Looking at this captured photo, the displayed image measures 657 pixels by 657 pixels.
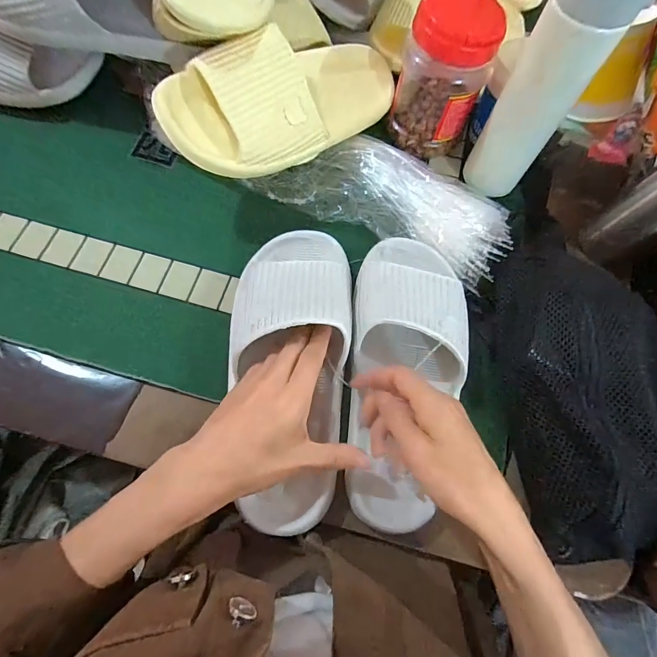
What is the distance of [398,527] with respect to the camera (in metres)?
0.31

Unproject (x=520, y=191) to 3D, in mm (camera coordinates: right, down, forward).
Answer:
(231, -165, 467)

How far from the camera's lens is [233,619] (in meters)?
0.21

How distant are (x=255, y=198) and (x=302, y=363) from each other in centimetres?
21.3

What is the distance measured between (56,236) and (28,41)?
8.40 inches

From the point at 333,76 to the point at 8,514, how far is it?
28.20 inches

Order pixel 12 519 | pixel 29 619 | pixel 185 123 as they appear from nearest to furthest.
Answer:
1. pixel 29 619
2. pixel 185 123
3. pixel 12 519

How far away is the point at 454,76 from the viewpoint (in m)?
0.41

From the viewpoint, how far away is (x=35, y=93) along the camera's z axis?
1.415ft

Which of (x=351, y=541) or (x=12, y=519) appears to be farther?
(x=12, y=519)

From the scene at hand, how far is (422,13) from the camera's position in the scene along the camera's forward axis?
1.186 feet

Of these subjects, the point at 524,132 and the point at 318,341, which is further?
the point at 524,132

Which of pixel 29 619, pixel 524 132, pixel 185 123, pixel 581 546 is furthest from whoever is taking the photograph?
pixel 524 132

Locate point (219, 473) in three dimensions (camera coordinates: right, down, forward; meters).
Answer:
(-0.073, 0.096, 0.258)

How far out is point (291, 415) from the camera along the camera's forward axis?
287mm

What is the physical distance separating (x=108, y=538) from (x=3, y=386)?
198 mm

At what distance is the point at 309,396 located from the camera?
300 millimetres

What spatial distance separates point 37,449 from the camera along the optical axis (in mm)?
613

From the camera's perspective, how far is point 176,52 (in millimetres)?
426

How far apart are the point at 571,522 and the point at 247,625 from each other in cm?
24.5

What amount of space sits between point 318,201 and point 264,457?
0.911ft

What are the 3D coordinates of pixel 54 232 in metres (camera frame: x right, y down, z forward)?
(-0.282, -0.099, 0.400)

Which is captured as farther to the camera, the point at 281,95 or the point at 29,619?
the point at 281,95
